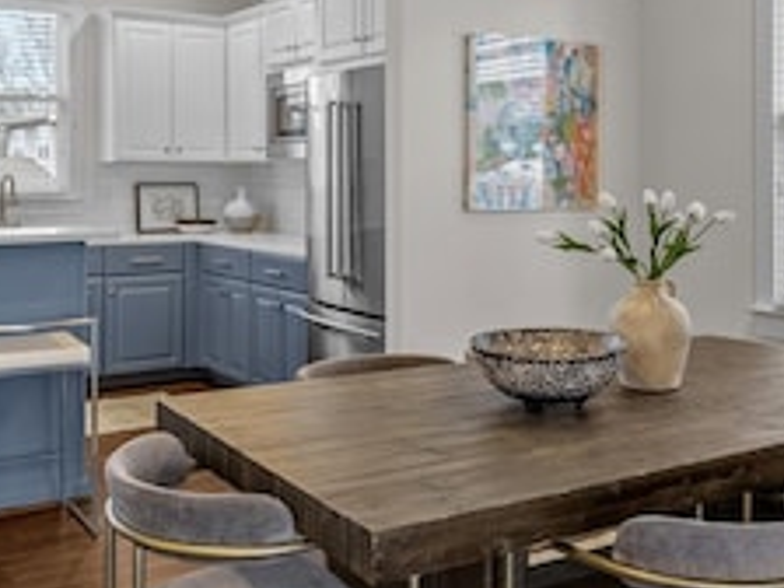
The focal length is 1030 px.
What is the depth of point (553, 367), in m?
2.238
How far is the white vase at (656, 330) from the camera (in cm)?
247.3
